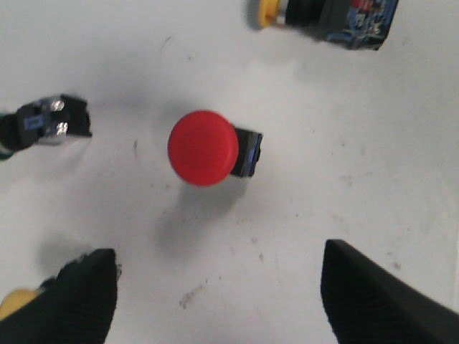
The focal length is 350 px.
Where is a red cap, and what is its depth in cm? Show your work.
Pixel: (203, 140)
Opposite edges: (203, 110), (203, 185)
Apparent size = 185 − 110 = 75 px
Physical size ≈ 4.1 cm
Distance from the camera = focal length × physical size ÷ apparent size = 350 × 4.1 ÷ 75 = 19.1 cm
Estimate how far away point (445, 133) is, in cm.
22.4
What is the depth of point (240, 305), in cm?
26.2
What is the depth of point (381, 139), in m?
0.233
